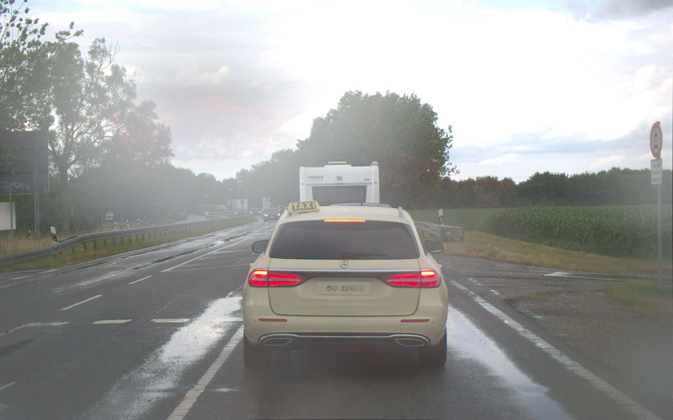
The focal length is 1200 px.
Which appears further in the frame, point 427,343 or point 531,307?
point 531,307

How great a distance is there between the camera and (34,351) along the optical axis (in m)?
12.4

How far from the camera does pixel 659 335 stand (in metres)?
14.4

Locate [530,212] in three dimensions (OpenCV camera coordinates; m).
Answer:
(11.73, 0.41, 71.71)

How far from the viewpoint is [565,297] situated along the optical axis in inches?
783

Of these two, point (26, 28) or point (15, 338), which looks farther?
point (26, 28)

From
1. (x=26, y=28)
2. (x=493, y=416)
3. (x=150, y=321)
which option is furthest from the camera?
(x=26, y=28)

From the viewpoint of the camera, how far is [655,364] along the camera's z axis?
11671 mm

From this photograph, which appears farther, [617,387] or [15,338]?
[15,338]

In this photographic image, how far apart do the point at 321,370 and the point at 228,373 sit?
807 millimetres

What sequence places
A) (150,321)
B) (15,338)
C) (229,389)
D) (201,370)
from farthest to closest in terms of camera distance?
(150,321)
(15,338)
(201,370)
(229,389)

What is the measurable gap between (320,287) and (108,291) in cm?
1286

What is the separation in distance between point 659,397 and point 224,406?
3.29 m

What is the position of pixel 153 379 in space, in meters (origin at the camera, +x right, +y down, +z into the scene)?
(-1.52, 1.45, 10.09)

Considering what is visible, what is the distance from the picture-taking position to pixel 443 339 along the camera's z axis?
32.7 ft

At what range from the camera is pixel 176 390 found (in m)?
9.36

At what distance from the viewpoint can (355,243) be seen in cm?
996

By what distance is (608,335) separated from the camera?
46.0 ft

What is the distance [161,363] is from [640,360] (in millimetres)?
4670

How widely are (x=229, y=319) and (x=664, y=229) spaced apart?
30.9 m

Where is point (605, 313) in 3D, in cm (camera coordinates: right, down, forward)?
(390, 153, 1723)

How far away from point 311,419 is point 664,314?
8467 millimetres

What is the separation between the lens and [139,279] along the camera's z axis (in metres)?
25.4
